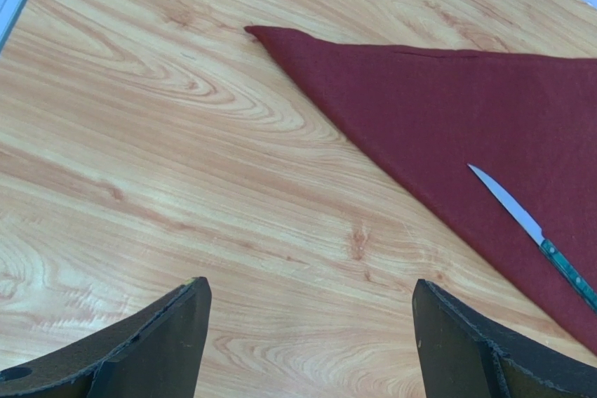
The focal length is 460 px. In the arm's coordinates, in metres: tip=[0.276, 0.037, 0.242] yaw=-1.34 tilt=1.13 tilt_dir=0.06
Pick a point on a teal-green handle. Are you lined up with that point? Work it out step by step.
Teal-green handle: at (548, 248)
Spot straight below the gripper: (213, 317)
Gap right in the image ≈ 0.353 m
Gap up in the image ≈ 0.082 m
Image right, in the arm's axes = (cos(yaw), sin(yaw)) = (cos(-1.34), sin(-1.34)) = (0.229, -0.973)
Image up, in the arm's axes = (-sin(yaw), cos(yaw)) = (0.973, 0.229)
Move = gap right × image right + gap up × image up = 0.353 × (0.229, -0.973) + 0.082 × (0.973, 0.229) = (0.161, -0.325) m
New position = tip + move = (0.276, 0.037) + (0.161, -0.325) = (0.437, -0.288) m
Length of the move = √(0.161² + (-0.325)²) = 0.363 m
Lined up (within 0.02 m)? 0.363 ≥ 0.02, so no
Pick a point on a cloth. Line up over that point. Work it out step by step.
Cloth: at (438, 109)
Spot straight below the gripper: (213, 317)
Gap right in the image ≈ 0.218 m
Gap up in the image ≈ 0.218 m
Image right, in the arm's axes = (cos(yaw), sin(yaw)) = (cos(-1.34), sin(-1.34)) = (0.229, -0.973)
Image up, in the arm's axes = (-sin(yaw), cos(yaw)) = (0.973, 0.229)
Move = gap right × image right + gap up × image up = 0.218 × (0.229, -0.973) + 0.218 × (0.973, 0.229) = (0.262, -0.162) m
New position = tip + move = (0.276, 0.037) + (0.262, -0.162) = (0.538, -0.125) m
Length of the move = √(0.262² + (-0.162)²) = 0.308 m
Lined up already (within 0.02 m)? 0.308 ≥ 0.02, so no
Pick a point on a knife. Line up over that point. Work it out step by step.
Knife: at (520, 215)
Spot straight below the gripper: (213, 317)
Gap right in the image ≈ 0.317 m
Gap up in the image ≈ 0.116 m
Image right, in the arm's axes = (cos(yaw), sin(yaw)) = (cos(-1.34), sin(-1.34)) = (0.229, -0.973)
Image up, in the arm's axes = (-sin(yaw), cos(yaw)) = (0.973, 0.229)
Move = gap right × image right + gap up × image up = 0.317 × (0.229, -0.973) + 0.116 × (0.973, 0.229) = (0.185, -0.282) m
New position = tip + move = (0.276, 0.037) + (0.185, -0.282) = (0.461, -0.245) m
Length of the move = √(0.185² + (-0.282)²) = 0.337 m
Lined up already (within 0.02 m)? 0.337 ≥ 0.02, so no
